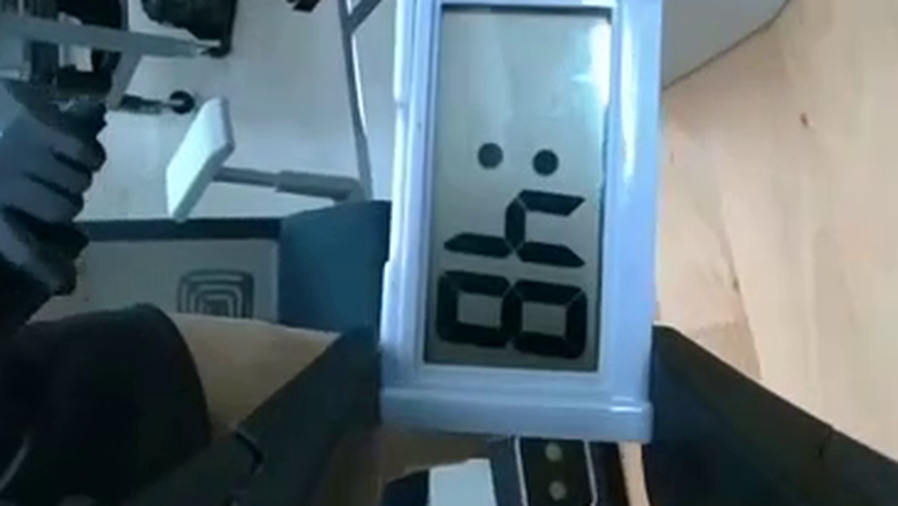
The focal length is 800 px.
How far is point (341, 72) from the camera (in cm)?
253.6
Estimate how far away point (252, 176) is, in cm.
135.7
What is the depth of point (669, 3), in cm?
29.7
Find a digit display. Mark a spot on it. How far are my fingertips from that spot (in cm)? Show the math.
Where the fingertips would meet: pixel (518, 362), depth ≈ 10.9 cm
Digit display: pixel (524, 80), depth ≈ 9.7 cm
Ahead = object depth - fingertip depth = 9.7 - 10.9 = -1.2 cm
Right of the fingertips ≈ 0.0 cm
Down from the fingertips ≈ -3.6 cm
Straight-line distance = sqrt(ahead^2 + right^2 + down^2) = sqrt((-1.2)^2 + 0.0^2 + (-3.6)^2) = 3.8 cm
